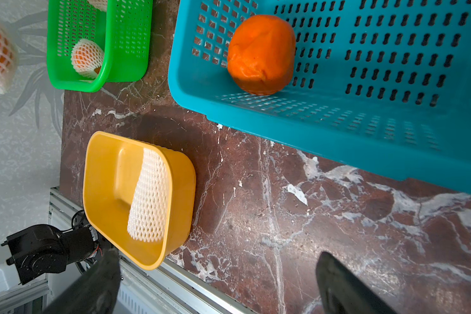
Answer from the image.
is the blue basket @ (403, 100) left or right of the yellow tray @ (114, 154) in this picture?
right
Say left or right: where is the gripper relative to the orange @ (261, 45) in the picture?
left
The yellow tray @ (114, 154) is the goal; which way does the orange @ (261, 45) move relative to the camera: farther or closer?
farther
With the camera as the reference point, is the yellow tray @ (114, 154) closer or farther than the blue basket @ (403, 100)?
farther
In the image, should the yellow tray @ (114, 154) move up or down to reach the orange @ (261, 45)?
up
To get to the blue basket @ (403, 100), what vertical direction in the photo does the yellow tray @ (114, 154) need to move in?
up
